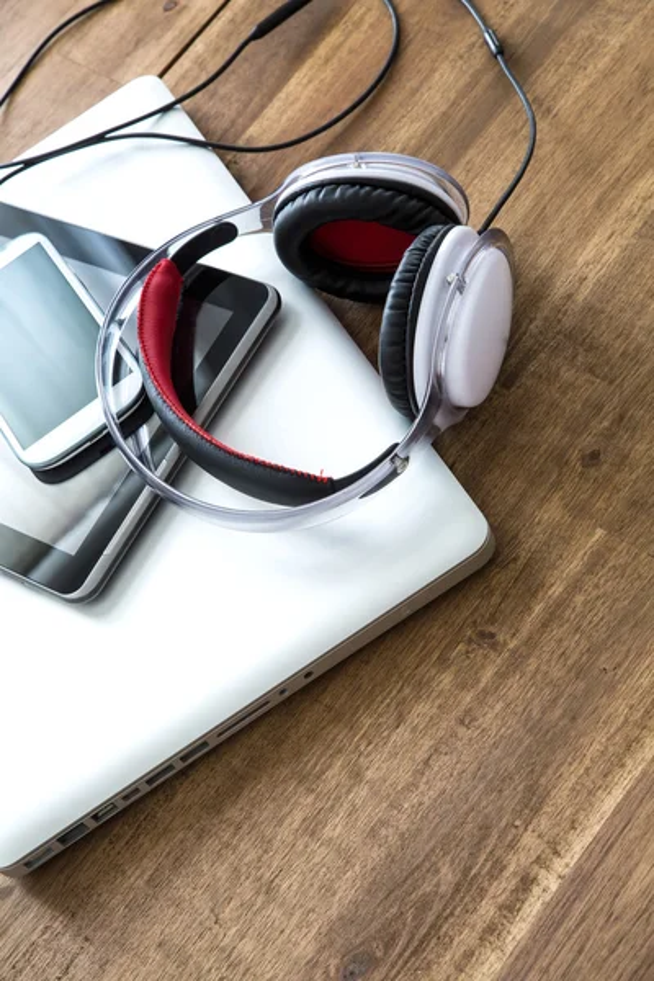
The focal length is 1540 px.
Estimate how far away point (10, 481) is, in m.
0.746
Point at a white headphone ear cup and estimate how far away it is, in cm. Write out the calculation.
Location: (465, 321)
Edge pixels: (453, 407), (474, 231)
Size in pixels = sqrt((474 - 453)^2 + (407 - 231)^2) = 177 px
Actual size ≈ 7.9 cm
Distance from the camera = focal length * actual size / size in pixels = 1540 * 7.9 / 177 = 68.7 cm
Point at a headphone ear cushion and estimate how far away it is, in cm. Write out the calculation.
Location: (406, 319)
Edge pixels: (391, 404), (425, 229)
Size in pixels = sqrt((425 - 391)^2 + (404 - 229)^2) = 178 px
Actual size ≈ 7.9 cm
Distance from the camera = focal length * actual size / size in pixels = 1540 * 7.9 / 178 = 68.3 cm
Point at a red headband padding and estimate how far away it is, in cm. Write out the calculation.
Location: (162, 347)
Edge pixels: (143, 288), (321, 483)
Size in pixels = sqrt((321 - 143)^2 + (483 - 288)^2) = 264 px
Actual size ≈ 12.5 cm
Distance from the camera = focal length * actual size / size in pixels = 1540 * 12.5 / 264 = 72.9 cm
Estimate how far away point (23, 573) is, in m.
0.725
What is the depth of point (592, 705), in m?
0.691
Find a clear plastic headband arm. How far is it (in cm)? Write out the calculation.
Location: (270, 515)
Edge pixels: (97, 365), (453, 414)
Size in pixels = sqrt((453 - 97)^2 + (414 - 365)^2) = 359 px
Actual size ≈ 16.3 cm
Distance from the camera = focal length * actual size / size in pixels = 1540 * 16.3 / 359 = 69.9 cm
